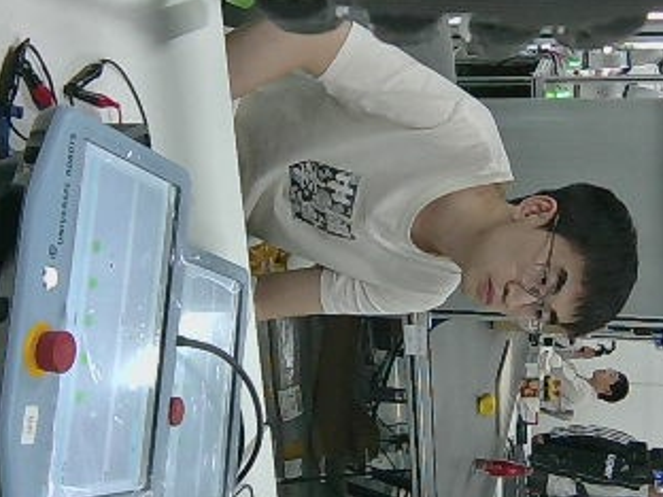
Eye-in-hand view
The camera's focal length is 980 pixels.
Query: distance from camera to the spot at (154, 376)? Roughly is fine. Tell me briefly.
Result: About 85 cm from the camera.
Query: Is the spot at (103, 153) further back in the scene than the spot at (579, 245)? (Y/N)
Result: N
Query: Give the depth of the spot at (18, 136) relative to the camera. Roughly is fine. Tell me briefly.
Result: 82 cm.
Query: Quick one: depth of the spot at (90, 166)? Roughly is fine. Tell me briefly.
Result: Roughly 76 cm from the viewpoint.
Query: Checking: how far is the spot at (58, 461) from my camera right now? Roughly is fine. Answer in a sentence.
Result: Its depth is about 73 cm.
Query: what is distance of the spot at (35, 476) to the camera
Roughly is fine. Tell me briefly.
Result: Looks like 70 cm.
